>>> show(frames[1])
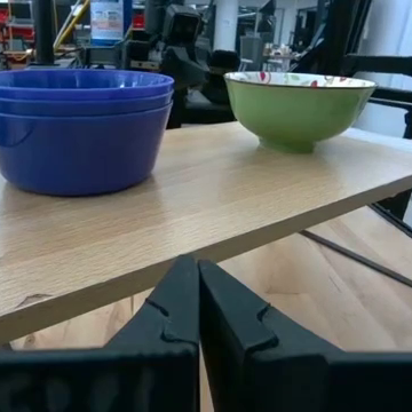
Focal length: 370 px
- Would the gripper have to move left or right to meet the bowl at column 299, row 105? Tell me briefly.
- Should be right.
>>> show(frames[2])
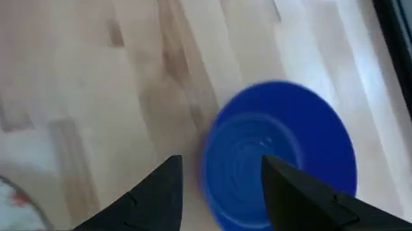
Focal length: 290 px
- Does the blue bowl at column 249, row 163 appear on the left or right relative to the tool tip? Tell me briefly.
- Looks like right.
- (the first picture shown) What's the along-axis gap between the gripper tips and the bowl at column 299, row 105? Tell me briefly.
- Estimated 0.177 m.
